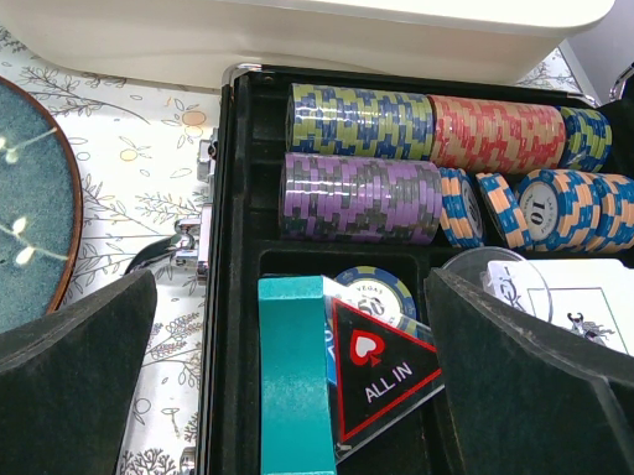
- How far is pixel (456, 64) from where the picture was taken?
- 251mm
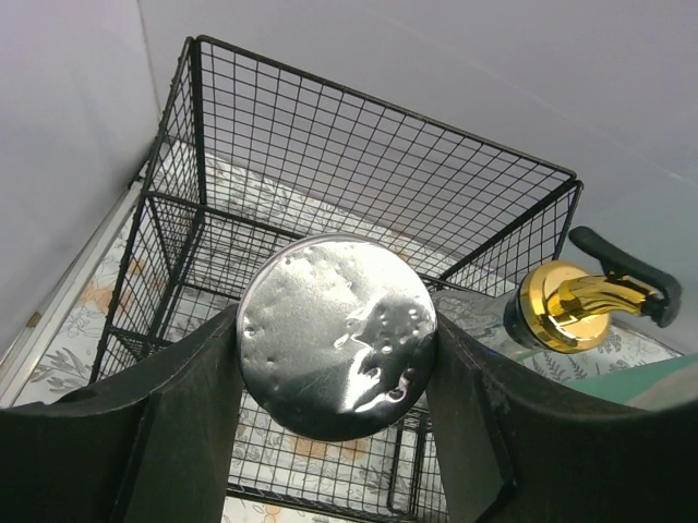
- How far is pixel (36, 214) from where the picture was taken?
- 343mm
